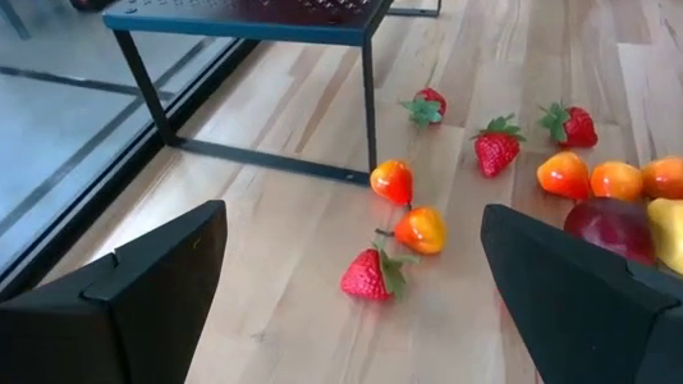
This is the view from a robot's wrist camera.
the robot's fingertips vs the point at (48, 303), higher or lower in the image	Higher.
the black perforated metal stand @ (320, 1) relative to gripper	11 millimeters left, then 59 millimeters up, then 210 millimeters forward.
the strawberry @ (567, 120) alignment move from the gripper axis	188 millimeters right, then 31 millimeters down.
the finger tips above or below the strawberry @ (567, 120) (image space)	Below.
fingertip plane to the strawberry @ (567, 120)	226 millimeters.
